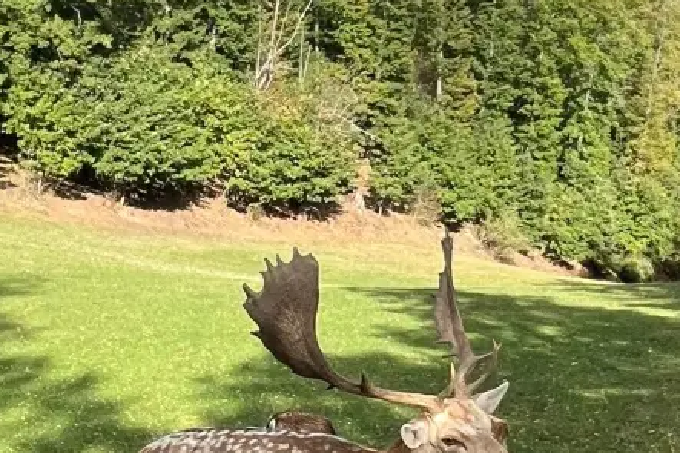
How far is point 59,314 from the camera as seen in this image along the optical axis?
28.7 metres

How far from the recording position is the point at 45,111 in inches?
2010

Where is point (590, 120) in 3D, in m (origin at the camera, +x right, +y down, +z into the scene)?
(16.10, -6.81, 62.85)

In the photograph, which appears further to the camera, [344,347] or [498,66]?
[498,66]

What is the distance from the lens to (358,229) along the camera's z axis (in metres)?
59.1

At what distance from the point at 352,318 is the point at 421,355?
502 cm

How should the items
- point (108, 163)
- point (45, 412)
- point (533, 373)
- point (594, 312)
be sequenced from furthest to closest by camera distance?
point (108, 163) > point (594, 312) > point (533, 373) > point (45, 412)

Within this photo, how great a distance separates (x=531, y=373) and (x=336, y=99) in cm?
3779

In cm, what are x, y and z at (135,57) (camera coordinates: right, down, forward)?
(-1086, -902, 5426)

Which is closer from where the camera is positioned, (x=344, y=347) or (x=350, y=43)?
(x=344, y=347)

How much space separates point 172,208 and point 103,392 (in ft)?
117

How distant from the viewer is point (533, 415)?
757 inches

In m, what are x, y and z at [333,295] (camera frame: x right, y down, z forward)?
(-0.19, 2.44, 34.94)

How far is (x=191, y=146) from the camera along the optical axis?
5393 centimetres

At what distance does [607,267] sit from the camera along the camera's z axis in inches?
2417

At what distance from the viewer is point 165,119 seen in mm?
53491

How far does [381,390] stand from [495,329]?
24.5 meters

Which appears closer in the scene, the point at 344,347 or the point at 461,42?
the point at 344,347

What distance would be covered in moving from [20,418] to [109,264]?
66.1 ft

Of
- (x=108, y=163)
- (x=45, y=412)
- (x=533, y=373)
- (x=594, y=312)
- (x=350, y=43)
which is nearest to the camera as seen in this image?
(x=45, y=412)

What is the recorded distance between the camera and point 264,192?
56600 millimetres

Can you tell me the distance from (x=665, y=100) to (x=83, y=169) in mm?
37682

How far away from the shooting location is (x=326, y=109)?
5865 centimetres
